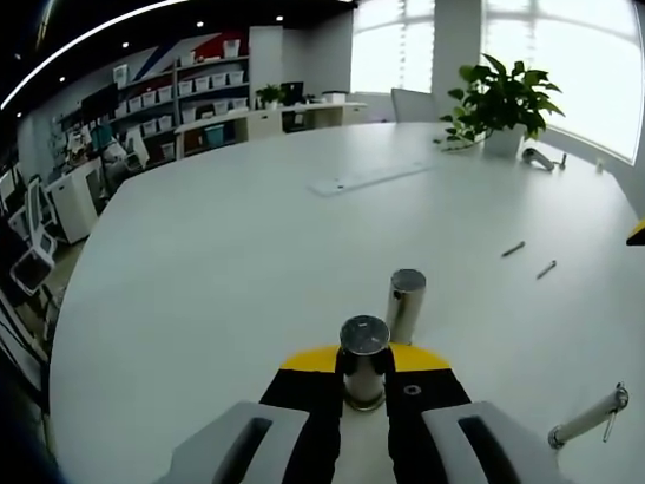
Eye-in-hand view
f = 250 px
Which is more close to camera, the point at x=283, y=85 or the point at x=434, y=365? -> the point at x=434, y=365
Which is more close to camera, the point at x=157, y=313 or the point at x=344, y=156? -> the point at x=157, y=313
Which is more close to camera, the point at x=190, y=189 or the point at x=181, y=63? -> the point at x=190, y=189
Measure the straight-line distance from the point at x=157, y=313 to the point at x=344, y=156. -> ~510 mm
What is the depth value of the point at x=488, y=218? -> ~300 mm
